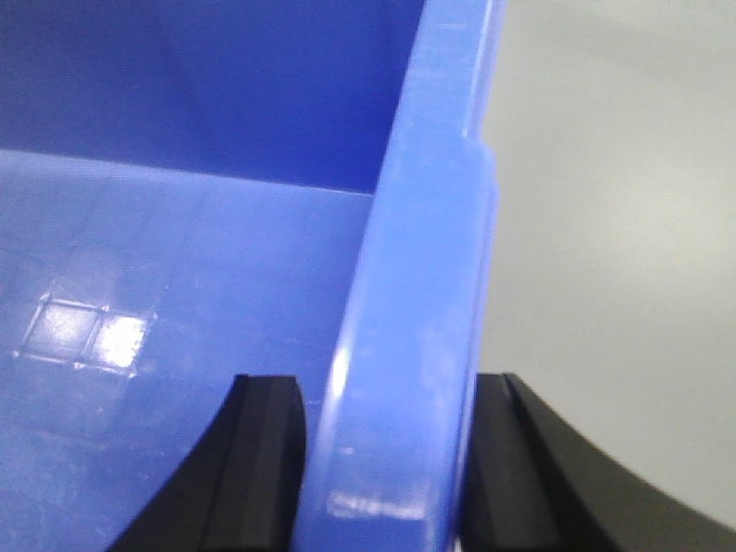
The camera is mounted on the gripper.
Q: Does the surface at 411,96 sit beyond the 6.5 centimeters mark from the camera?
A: Yes.
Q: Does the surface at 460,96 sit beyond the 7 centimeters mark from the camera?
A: Yes.
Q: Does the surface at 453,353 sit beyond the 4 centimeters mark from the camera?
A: Yes.
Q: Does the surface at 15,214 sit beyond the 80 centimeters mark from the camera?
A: No.
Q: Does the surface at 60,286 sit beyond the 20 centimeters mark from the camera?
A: Yes.
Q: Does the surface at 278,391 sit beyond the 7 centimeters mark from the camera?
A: Yes.
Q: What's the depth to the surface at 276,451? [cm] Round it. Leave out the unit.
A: 9
